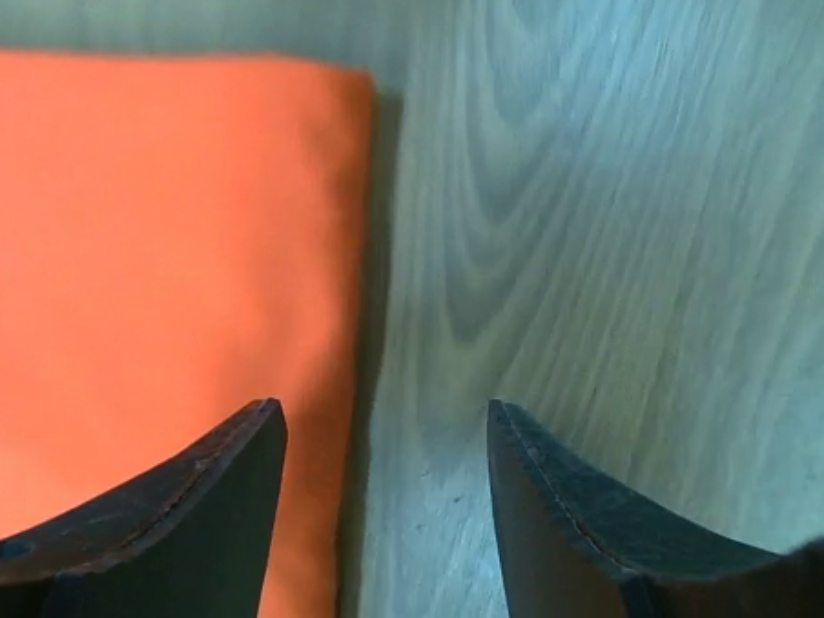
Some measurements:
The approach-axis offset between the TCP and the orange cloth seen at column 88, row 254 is 50 millimeters.
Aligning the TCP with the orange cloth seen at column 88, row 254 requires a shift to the left.
